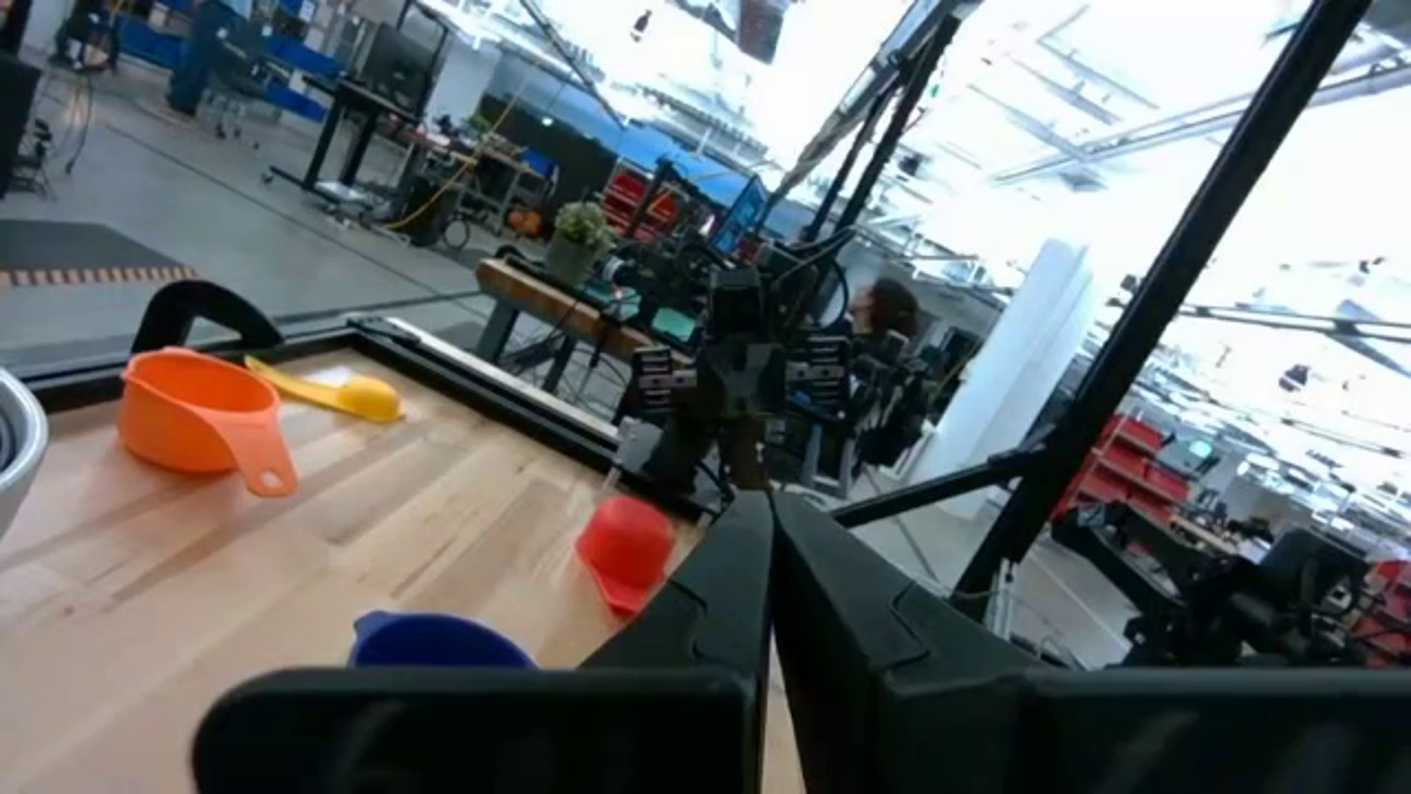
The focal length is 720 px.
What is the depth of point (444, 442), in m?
0.65
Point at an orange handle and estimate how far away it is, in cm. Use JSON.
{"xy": [252, 437], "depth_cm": 41.2}
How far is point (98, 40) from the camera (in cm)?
464.6
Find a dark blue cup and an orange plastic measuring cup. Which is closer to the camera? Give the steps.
Dark blue cup: pixel (419, 638), depth ≈ 32.2 cm
Orange plastic measuring cup: pixel (199, 415), depth ≈ 40.2 cm
Depths: 32.2 < 40.2
Closer to the camera: dark blue cup
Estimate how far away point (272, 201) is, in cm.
478.1
